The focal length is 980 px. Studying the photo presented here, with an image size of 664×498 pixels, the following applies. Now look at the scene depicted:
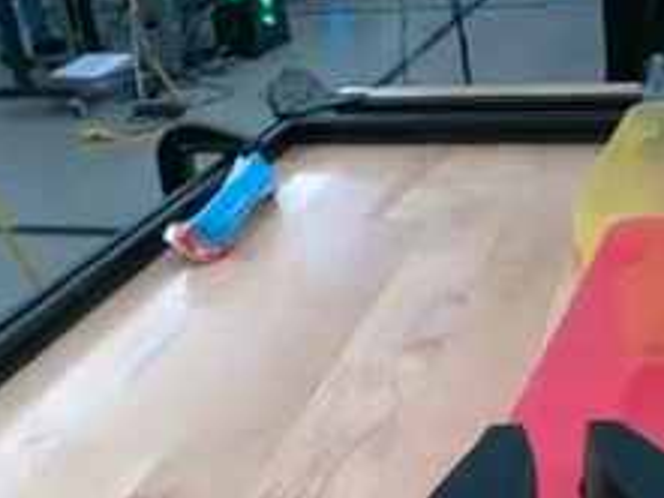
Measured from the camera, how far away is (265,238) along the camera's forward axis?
0.642 metres

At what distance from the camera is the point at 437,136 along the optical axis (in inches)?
31.11

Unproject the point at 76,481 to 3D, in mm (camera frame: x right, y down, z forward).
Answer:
(-105, 97, 418)

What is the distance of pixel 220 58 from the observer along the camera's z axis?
429.6 centimetres

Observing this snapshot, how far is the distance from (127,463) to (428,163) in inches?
15.27

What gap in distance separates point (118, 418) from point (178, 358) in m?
0.055

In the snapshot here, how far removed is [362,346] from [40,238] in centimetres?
246.9

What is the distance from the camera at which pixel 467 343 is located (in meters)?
0.477

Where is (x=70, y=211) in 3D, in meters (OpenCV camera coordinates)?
(-0.759, -0.108, 3.003)

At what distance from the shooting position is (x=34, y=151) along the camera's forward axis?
3613 mm

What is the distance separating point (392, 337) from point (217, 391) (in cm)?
9.1

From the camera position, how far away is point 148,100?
3.936 m

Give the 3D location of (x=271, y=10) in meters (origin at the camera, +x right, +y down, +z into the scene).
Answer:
(-0.241, -1.017, 4.264)

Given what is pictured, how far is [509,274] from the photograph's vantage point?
0.544m

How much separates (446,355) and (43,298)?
232 millimetres

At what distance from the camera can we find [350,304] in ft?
1.760

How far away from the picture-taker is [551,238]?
581 millimetres
